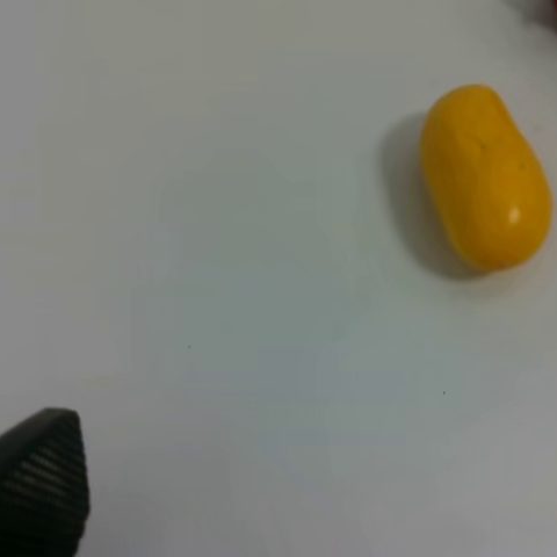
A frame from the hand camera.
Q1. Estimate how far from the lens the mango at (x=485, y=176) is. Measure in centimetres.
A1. 35.9

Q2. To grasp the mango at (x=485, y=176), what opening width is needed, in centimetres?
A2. 5.9

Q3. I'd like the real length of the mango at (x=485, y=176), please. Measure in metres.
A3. 0.102

